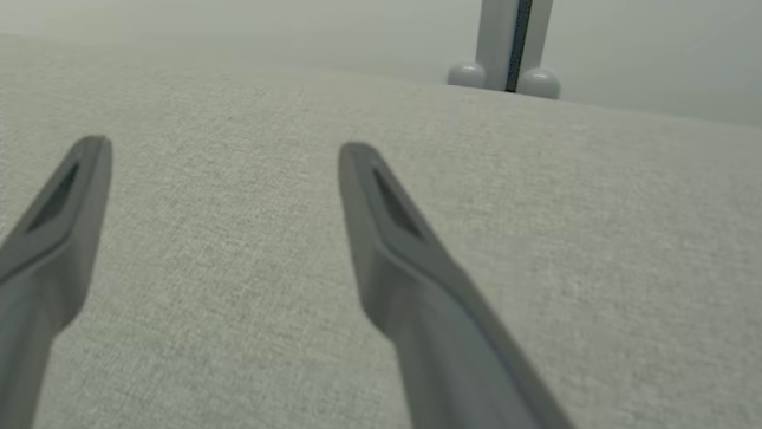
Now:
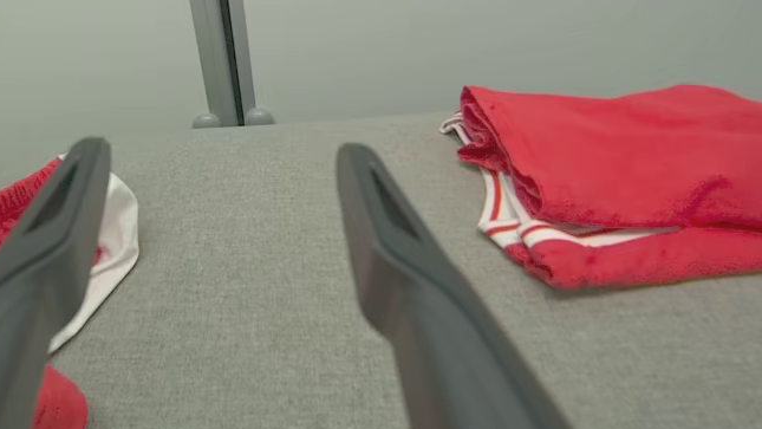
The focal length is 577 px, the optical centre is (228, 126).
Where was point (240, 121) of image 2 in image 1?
[511, 83]
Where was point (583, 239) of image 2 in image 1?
out of view
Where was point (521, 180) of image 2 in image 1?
out of view
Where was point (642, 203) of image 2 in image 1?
out of view
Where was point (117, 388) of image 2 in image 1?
out of view
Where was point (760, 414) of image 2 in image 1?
out of view
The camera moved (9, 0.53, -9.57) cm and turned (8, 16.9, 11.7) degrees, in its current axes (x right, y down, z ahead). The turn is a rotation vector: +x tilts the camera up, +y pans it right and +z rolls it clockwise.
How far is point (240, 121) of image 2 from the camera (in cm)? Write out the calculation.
Match in image 1: (511, 83)
Lens distortion: small
Corrected for the turn = (511, 83) rotated by (-8, -16.9, -11.7) degrees = (317, 129)
Shift in x = 317 − 240 = 77 px
Pixels from centre = 317 − 228 = 89 px
Depth = (focal length × move right − pixels from centre × move ahead) / shift = (577 × 9 − 89 × (-9.57)) / 77 = (5193 − (-851.73)) / 77 = 6044.73 / 77 = 78.5 cm
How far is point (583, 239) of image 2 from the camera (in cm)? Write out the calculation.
Match in image 1: out of view, so can't triangulate
Depth ≈ 27.5 cm
